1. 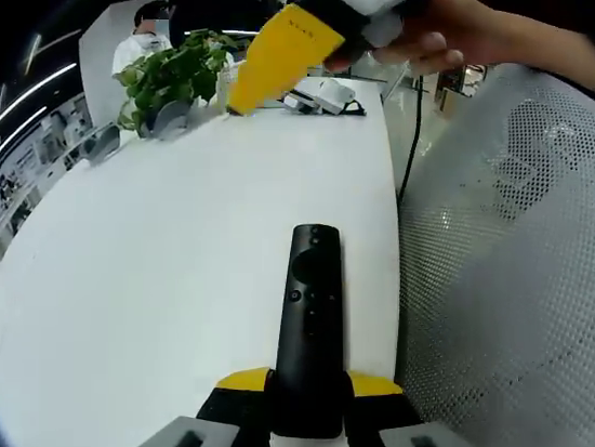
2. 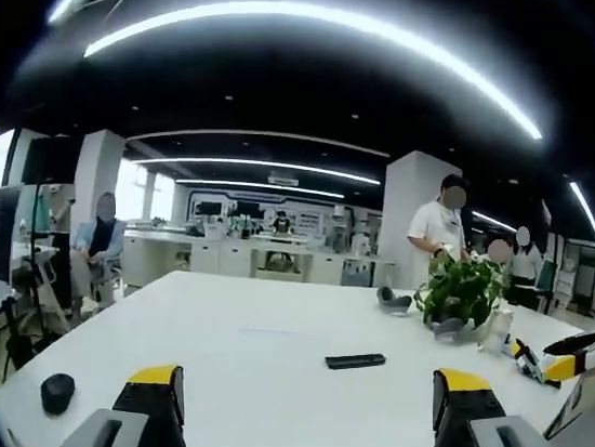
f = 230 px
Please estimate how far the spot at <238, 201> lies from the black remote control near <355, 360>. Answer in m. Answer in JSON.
{"result_m": 4.595}
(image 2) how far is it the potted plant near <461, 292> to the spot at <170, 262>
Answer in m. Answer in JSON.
{"result_m": 3.478}
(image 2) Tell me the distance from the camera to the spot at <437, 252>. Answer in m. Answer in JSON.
{"result_m": 1.340}
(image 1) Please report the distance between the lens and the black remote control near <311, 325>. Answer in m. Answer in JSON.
{"result_m": 0.108}
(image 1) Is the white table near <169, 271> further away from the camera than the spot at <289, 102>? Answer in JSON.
{"result": false}
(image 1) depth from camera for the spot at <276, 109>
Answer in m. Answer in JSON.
{"result_m": 0.531}
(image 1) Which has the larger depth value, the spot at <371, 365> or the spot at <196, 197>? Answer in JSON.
{"result": "spot at <196, 197>"}
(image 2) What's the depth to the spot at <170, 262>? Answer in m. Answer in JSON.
{"result_m": 3.024}
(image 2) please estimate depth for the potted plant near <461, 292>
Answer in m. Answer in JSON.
{"result_m": 0.604}
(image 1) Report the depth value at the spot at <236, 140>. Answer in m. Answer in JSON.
{"result_m": 0.377}
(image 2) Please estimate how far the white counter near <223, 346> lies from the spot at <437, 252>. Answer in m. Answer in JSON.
{"result_m": 1.439}
